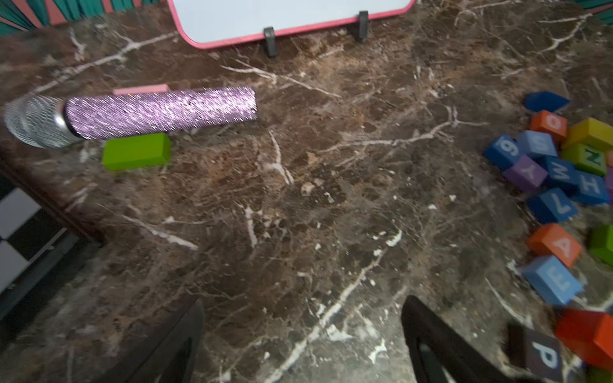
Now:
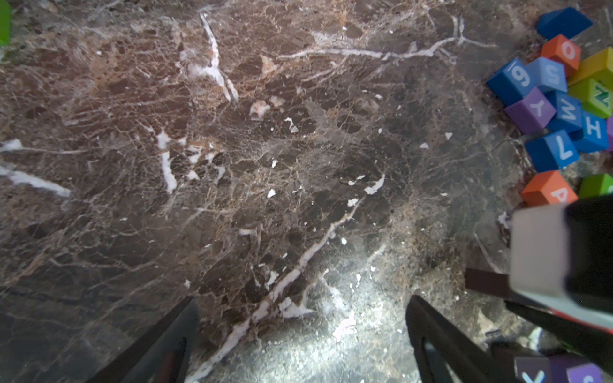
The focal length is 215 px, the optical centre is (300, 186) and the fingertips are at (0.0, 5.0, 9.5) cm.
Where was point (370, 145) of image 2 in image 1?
[388, 208]
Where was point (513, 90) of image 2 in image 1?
[504, 158]
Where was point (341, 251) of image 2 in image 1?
[371, 290]
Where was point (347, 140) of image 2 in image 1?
[370, 205]
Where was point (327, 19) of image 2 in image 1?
[350, 122]
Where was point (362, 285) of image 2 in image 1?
[389, 318]
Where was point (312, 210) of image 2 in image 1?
[347, 258]
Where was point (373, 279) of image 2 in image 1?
[398, 314]
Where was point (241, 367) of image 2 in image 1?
[302, 376]
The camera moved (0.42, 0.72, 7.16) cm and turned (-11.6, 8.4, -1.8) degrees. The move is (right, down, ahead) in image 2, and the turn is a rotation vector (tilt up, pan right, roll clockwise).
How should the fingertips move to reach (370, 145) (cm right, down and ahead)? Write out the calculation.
Match in image 1: (388, 208)
Lens distortion: small, but non-square pixels can throw off triangulation
Estimated depth ~ 16.8 cm
Right of the camera ~ 5.4 cm
Down from the camera ~ -3.0 cm
From the fingertips = (right, down, depth) - fingertips = (5.4, -3.0, 16.8) - (0.0, 5.0, 9.5) = (5.4, -8.0, 7.3) cm
Would the fingertips close on that exact spot? no
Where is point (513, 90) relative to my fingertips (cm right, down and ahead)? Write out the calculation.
Match in image 1: (504, 158)
Lens distortion: small
Corrected for the turn = (504, 158) rotated by (11.6, -8.4, 1.8) degrees = (459, 124)
Shift in x = 459 - 513 = -54 px
Pixels from centre = 459 - 300 = 159 px
Depth = (focal length * move right - pixels from centre * move ahead) / shift = (215 * 0.42 - 159 * 7.16) / (-54) = (90.3 - 1138.44) / (-54) = -1048.14 / (-54) = 19.4 cm
Right of the camera ~ 19.3 cm
Down from the camera ~ -8.1 cm
From the fingertips = (right, down, depth) - fingertips = (19.3, -8.1, 19.4) - (0.0, 5.0, 9.5) = (19.3, -13.1, 9.9) cm
Would the fingertips close on that exact spot? no
